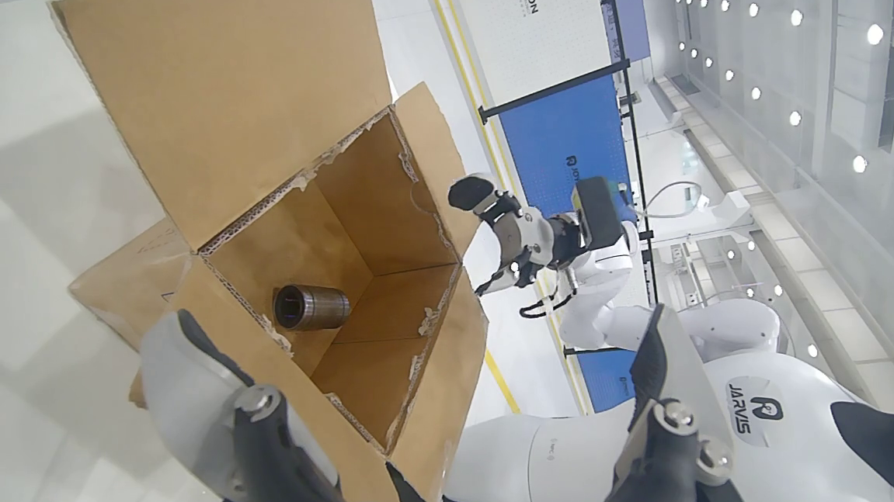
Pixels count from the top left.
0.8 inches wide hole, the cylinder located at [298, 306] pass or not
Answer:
no
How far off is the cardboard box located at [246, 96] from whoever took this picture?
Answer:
8.5 inches
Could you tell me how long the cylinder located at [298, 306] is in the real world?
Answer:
3.3 inches
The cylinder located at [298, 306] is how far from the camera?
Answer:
16.3 inches
